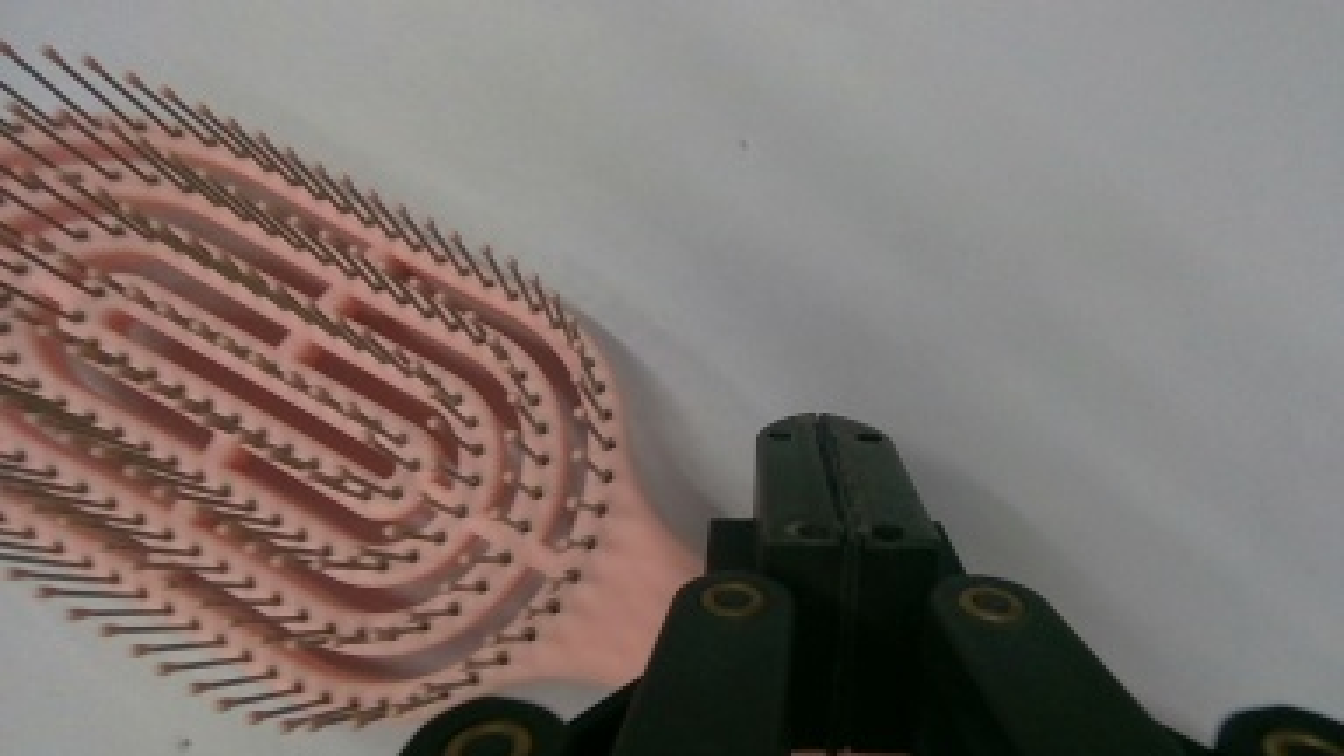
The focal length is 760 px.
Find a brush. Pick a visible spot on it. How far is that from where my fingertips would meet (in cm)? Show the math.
Where the fingertips would meet: at (801, 464), depth ≈ 11.2 cm
Brush: at (264, 383), depth ≈ 12.8 cm
Forward = object depth − fingertip depth = 12.8 − 11.2 = 1.6 cm
Right of the fingertips ≈ -8.9 cm
Down from the fingertips ≈ -1.3 cm
Total distance = √(forward² + right² + down²) = √(1.6² + (-8.9)² + (-1.3)²) = 9.1 cm
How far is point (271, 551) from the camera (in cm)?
12.4
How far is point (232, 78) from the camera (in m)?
0.14
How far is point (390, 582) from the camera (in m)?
0.12
